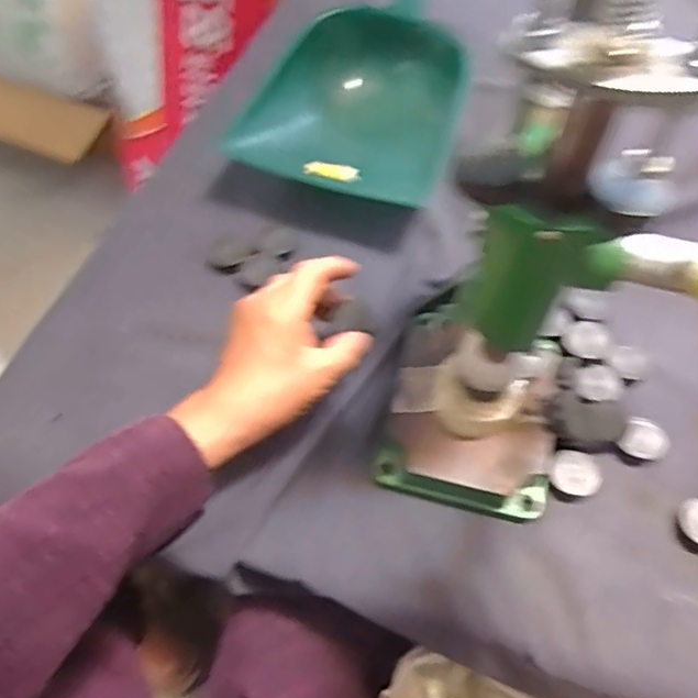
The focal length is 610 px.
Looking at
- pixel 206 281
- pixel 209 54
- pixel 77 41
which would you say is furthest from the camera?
pixel 77 41

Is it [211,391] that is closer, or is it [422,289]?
[211,391]

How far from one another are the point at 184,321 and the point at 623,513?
0.36 metres

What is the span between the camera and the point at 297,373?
0.39 meters

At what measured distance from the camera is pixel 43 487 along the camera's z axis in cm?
35.7

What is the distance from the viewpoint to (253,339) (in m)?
0.39

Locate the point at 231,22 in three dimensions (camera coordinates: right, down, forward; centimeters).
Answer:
(-15.8, -44.0, 83.1)

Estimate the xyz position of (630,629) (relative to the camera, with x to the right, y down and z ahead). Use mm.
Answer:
(171, 170, 364)

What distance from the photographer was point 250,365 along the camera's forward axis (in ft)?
1.27

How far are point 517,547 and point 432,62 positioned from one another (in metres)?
0.47

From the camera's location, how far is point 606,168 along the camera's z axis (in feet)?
0.80

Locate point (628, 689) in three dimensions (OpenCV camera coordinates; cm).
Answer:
(16.6, 20.2, 35.7)

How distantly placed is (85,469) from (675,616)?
37.3 cm

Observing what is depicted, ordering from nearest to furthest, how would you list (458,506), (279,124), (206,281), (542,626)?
(542,626), (458,506), (206,281), (279,124)

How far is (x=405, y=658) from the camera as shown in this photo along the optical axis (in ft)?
1.39

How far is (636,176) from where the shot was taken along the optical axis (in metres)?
0.24

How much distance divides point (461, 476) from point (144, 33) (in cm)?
80.0

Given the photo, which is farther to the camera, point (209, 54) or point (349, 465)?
point (209, 54)

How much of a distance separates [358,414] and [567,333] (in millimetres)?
178

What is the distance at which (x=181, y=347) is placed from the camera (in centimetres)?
50.1

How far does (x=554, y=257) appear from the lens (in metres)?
0.29

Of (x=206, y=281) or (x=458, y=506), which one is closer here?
(x=458, y=506)

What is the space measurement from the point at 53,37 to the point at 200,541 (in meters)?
1.12
